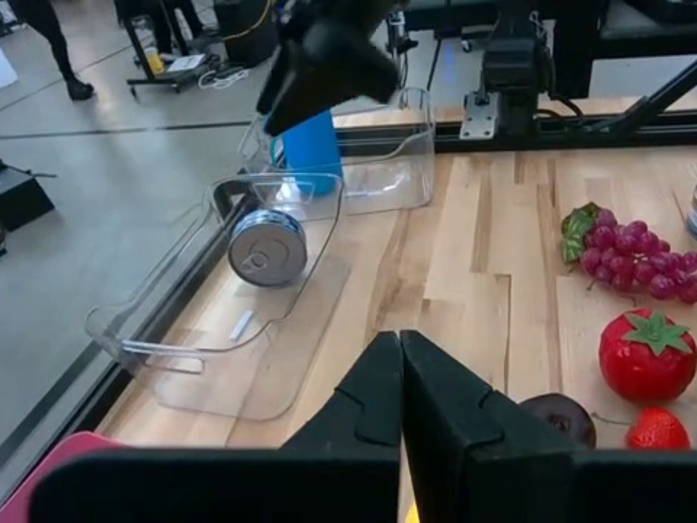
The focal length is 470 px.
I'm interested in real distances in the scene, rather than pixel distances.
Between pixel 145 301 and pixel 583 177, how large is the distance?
571mm

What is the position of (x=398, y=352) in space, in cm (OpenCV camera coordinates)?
(1.0, 1.8, 9.1)

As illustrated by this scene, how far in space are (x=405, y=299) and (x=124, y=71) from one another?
5316 millimetres

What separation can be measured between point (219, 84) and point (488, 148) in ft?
12.916

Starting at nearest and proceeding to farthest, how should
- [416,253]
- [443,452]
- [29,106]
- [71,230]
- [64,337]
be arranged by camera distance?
[443,452]
[416,253]
[64,337]
[71,230]
[29,106]

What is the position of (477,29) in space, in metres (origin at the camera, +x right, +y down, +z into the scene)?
(0.284, -0.511, 1.031)

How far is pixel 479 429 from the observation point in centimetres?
6.2

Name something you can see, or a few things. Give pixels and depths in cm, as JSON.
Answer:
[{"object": "can", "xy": [269, 249], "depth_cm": 51.5}]

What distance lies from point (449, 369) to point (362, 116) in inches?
32.99

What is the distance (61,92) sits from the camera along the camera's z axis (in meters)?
4.712

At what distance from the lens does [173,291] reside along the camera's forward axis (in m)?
0.554

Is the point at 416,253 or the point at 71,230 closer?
the point at 416,253

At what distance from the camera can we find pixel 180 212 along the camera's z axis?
252.5cm

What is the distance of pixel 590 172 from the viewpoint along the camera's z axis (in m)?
0.623

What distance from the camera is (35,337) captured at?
1.931 m

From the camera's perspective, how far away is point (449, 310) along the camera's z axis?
47.2 cm

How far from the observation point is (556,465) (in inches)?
1.55

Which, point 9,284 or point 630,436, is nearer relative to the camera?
point 630,436
